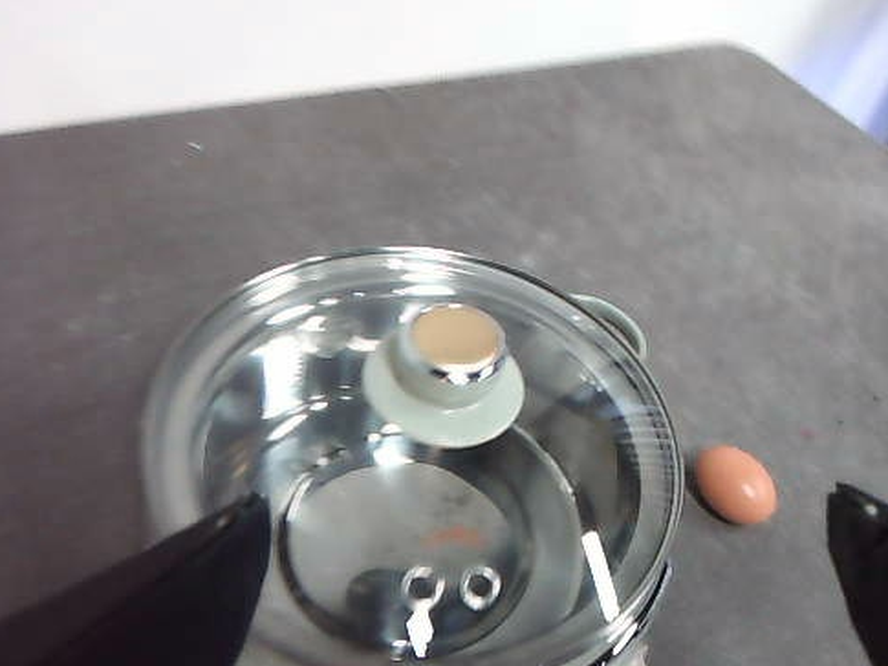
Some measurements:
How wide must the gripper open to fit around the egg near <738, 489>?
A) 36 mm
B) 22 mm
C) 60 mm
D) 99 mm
C
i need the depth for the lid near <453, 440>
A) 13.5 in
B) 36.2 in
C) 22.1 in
A
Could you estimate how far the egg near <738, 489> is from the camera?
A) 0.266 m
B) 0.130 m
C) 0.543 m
C
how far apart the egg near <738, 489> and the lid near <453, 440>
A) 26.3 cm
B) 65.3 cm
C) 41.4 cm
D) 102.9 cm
A
